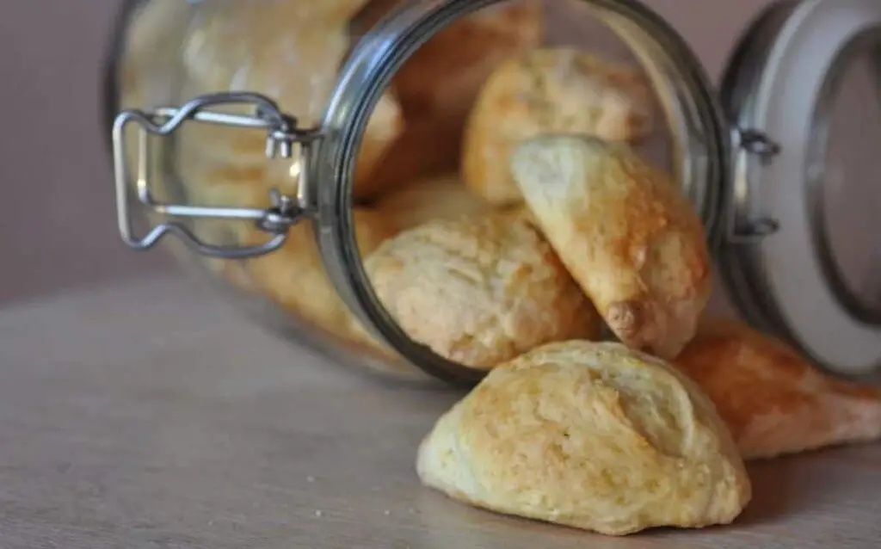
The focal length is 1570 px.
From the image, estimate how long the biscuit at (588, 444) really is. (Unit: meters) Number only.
0.065
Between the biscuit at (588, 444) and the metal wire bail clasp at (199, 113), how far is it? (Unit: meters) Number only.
0.134
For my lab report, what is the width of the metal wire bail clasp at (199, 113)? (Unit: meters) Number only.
0.039
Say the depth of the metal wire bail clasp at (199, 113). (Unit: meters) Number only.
0.390
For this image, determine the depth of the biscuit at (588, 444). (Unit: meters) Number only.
0.327
